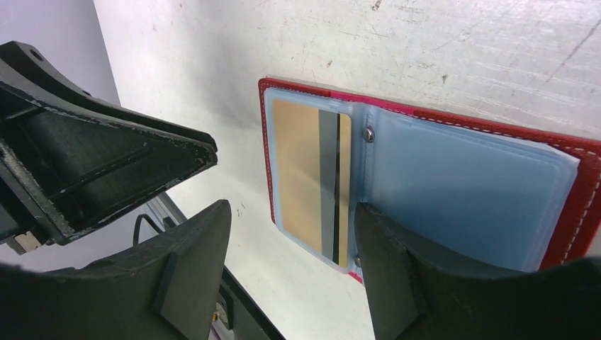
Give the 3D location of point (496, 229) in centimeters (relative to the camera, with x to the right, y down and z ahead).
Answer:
(6.6, 2.0, 10.2)

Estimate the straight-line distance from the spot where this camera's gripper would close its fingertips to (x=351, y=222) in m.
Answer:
0.032

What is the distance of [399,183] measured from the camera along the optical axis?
127mm

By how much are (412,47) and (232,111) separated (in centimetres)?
14.7

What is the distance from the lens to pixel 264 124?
193mm

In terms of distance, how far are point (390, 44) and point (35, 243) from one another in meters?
0.178

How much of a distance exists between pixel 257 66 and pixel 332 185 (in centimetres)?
8.8

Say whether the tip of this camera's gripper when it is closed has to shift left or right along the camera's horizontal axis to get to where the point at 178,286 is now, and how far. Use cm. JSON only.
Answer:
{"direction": "left", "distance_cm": 2.8}

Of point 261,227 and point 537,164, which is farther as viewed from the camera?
point 261,227

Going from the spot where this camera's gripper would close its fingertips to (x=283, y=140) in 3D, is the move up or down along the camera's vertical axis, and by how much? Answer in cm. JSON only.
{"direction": "up", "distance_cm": 3.4}

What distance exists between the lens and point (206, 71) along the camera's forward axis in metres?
0.238

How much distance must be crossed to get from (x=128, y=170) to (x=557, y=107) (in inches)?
7.15

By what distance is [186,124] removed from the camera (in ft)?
1.008

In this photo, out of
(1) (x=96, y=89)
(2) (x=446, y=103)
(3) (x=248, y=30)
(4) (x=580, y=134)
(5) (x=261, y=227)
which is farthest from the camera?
(1) (x=96, y=89)

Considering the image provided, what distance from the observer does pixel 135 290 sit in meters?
0.058

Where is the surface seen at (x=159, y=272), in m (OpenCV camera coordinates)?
(-0.032, 0.023, 0.070)

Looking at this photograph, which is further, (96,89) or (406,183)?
(96,89)

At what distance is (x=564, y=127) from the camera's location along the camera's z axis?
0.282ft

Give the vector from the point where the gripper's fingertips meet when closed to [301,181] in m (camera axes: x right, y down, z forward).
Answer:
(0.005, -0.011, 0.023)

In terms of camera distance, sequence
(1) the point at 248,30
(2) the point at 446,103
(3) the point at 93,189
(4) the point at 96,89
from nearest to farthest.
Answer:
(2) the point at 446,103, (3) the point at 93,189, (1) the point at 248,30, (4) the point at 96,89

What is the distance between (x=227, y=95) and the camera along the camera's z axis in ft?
0.743

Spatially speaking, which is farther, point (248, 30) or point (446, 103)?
point (248, 30)

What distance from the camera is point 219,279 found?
12.2cm

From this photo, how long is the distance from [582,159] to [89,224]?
20.0 centimetres

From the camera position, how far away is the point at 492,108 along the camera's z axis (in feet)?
0.322

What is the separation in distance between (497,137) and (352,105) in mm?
57

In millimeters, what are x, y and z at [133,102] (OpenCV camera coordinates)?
(-240, -98, 445)
